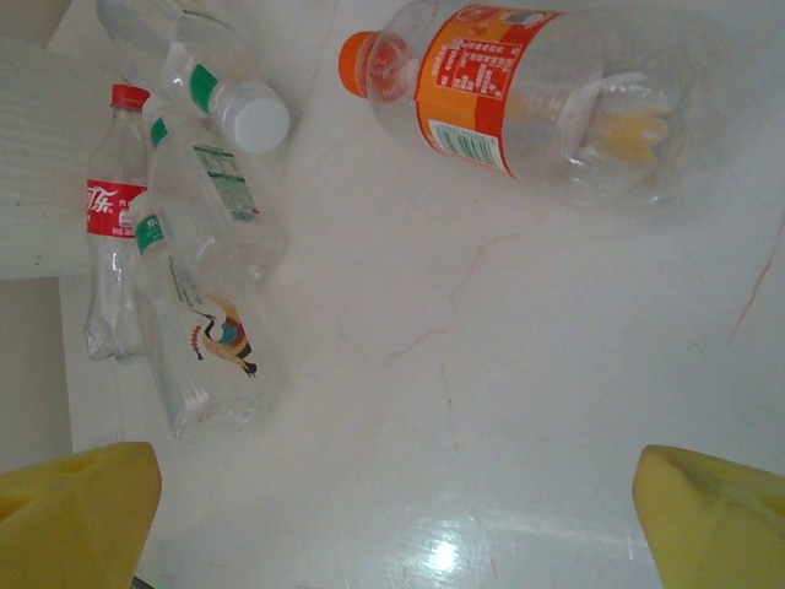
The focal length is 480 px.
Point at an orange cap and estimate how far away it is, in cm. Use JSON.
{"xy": [352, 58], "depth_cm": 22.1}
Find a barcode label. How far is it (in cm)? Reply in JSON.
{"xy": [470, 144], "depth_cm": 17.1}
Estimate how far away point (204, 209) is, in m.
0.297
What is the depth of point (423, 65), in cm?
17.3
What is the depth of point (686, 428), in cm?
17.1
